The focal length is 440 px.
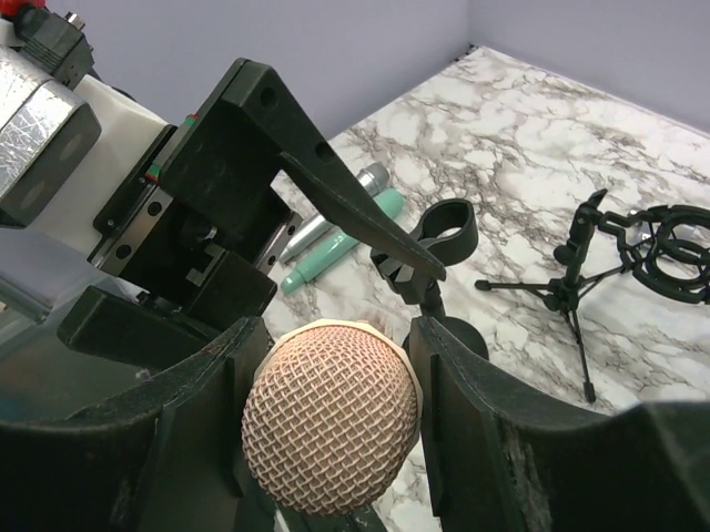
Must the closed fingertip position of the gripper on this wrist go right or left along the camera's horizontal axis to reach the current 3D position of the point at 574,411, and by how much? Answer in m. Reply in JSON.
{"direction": "right", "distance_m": 0.040}

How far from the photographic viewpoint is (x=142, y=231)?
0.17 metres

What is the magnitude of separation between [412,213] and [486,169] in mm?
149

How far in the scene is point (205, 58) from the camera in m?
0.71

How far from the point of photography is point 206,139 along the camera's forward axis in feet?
0.56

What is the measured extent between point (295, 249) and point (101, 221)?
0.54 meters

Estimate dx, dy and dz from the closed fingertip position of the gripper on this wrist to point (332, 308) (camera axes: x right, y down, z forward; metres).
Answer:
(-0.032, 0.039, 0.492)

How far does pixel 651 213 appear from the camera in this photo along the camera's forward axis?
0.38 m

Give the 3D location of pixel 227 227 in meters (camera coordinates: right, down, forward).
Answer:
(-0.058, -0.018, 0.193)

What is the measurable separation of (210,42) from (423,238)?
55.3 cm

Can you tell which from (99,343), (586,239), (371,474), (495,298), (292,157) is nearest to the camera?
(371,474)

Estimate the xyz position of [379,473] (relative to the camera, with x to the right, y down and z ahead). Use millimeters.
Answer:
(5, 48, 102)

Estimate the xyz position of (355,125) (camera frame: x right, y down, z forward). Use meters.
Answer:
(-0.005, -0.291, 0.888)

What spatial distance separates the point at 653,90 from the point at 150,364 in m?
0.83

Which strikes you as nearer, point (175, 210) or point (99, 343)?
point (99, 343)

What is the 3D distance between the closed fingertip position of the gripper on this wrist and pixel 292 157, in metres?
0.07

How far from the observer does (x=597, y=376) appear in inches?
19.49

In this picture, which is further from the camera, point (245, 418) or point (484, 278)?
point (484, 278)

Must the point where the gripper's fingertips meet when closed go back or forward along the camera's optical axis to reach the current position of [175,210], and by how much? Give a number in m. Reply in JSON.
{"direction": "forward", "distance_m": 0.033}

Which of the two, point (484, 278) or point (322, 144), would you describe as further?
point (484, 278)

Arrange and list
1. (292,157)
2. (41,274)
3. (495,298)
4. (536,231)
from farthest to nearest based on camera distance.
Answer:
(41,274), (536,231), (495,298), (292,157)

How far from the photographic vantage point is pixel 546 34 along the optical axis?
2.639 ft

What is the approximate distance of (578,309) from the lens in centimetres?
54.6

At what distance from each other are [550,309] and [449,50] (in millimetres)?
710

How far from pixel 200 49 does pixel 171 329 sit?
67.1 centimetres

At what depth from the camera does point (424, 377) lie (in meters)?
0.12

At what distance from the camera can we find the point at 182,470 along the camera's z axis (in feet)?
0.26
